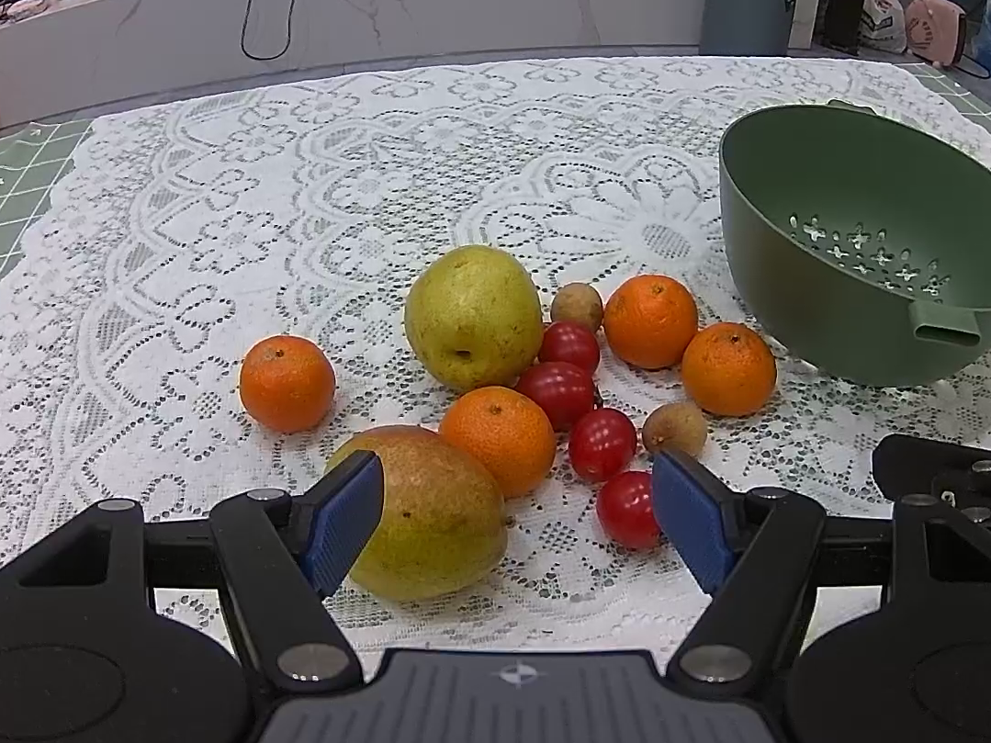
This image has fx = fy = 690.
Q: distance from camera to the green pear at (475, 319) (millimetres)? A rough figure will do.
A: 282
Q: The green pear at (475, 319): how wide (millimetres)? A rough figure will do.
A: 60
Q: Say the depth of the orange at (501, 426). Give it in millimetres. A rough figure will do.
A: 261
